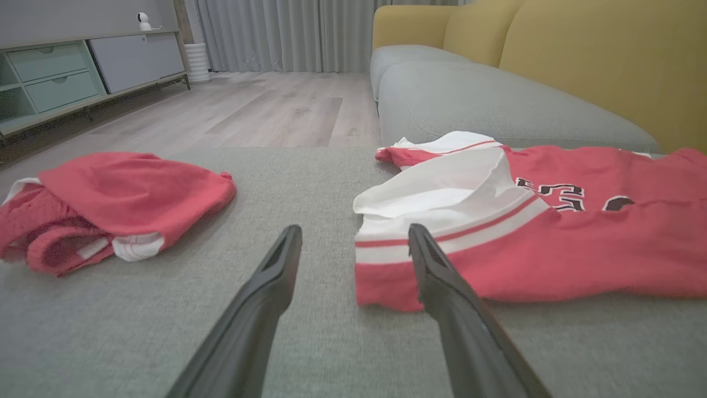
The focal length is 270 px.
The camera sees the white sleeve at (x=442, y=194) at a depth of 21 cm.
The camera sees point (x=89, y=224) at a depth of 20 cm.
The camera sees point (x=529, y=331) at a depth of 15 cm.
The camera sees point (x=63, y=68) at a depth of 136 cm.
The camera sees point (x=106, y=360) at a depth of 14 cm.
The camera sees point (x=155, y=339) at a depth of 15 cm.
